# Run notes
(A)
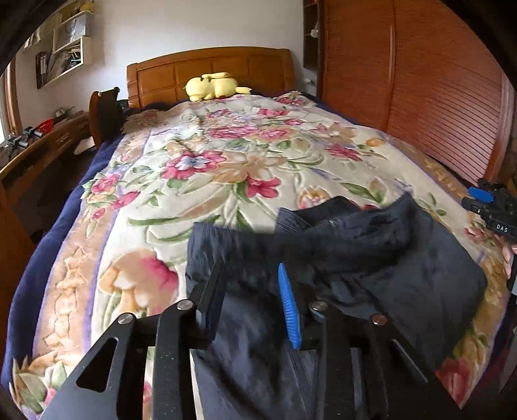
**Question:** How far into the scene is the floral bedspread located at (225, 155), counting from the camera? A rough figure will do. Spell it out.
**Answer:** Sixty-one centimetres.

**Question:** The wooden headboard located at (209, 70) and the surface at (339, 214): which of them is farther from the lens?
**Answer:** The wooden headboard located at (209, 70).

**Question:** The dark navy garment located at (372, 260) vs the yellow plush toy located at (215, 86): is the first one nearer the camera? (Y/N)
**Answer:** Y.

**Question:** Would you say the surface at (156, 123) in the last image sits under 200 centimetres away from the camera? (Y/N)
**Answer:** Y.

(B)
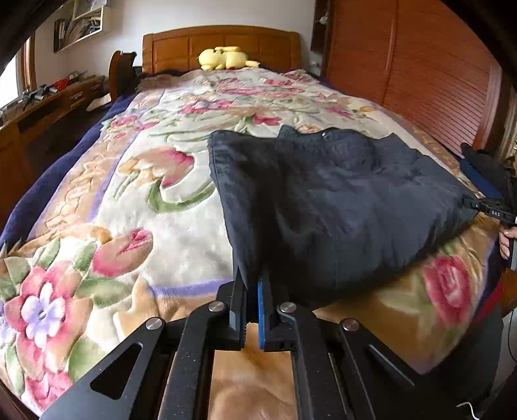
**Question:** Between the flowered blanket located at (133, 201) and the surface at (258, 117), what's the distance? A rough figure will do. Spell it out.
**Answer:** Forty-two centimetres.

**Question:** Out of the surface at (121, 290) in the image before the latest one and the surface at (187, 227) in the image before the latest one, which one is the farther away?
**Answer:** The surface at (187, 227) in the image before the latest one.

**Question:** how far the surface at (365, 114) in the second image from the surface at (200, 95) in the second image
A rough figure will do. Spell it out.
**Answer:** Seventy centimetres.

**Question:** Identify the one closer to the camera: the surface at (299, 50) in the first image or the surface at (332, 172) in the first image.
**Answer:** The surface at (332, 172) in the first image.

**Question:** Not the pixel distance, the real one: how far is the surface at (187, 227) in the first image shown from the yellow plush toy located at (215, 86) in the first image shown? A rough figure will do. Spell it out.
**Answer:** One hundred nineteen centimetres.

